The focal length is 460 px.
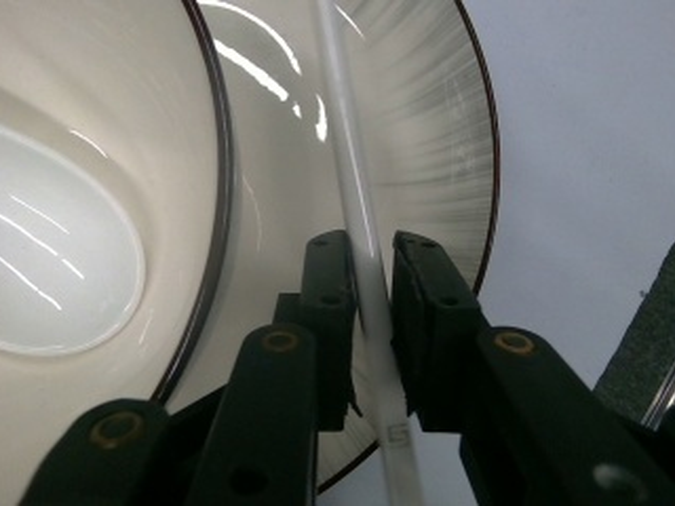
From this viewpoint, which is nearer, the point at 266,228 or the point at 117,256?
the point at 117,256

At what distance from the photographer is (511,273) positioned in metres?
0.15

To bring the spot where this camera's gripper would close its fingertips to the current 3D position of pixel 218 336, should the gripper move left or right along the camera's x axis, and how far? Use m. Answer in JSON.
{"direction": "left", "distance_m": 0.040}

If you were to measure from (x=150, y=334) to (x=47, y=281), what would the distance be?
2.6 centimetres

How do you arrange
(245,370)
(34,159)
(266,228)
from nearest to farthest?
(245,370) → (34,159) → (266,228)

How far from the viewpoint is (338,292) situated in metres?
0.08

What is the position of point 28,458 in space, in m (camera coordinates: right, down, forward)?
(-0.075, 0.050, 0.109)

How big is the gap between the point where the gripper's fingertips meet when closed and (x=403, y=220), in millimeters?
28

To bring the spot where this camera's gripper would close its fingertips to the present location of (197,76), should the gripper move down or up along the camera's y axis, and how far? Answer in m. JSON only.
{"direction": "up", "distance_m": 0.051}

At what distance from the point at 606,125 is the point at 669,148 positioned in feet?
0.08

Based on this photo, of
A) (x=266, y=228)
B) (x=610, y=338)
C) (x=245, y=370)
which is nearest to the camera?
(x=245, y=370)

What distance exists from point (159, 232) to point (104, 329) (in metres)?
0.03

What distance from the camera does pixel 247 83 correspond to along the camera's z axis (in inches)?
5.04

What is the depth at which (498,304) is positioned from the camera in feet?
0.48

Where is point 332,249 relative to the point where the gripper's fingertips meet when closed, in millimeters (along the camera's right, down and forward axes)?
(-8, -7, -17)

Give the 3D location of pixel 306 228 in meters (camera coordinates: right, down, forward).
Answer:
(-0.009, -0.007, 0.131)

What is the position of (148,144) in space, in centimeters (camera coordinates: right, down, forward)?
(-4.7, -2.7, 11.3)

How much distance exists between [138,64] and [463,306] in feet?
0.32

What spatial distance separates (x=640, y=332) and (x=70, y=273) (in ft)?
3.33

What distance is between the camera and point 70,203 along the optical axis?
0.10 m

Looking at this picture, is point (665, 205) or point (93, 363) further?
point (665, 205)

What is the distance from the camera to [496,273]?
0.478ft

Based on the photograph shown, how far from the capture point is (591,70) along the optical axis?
6.07 inches

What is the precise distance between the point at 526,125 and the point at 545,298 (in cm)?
5.7

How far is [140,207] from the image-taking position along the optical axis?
0.11 meters

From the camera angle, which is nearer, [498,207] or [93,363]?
[93,363]

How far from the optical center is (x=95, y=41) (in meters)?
0.11
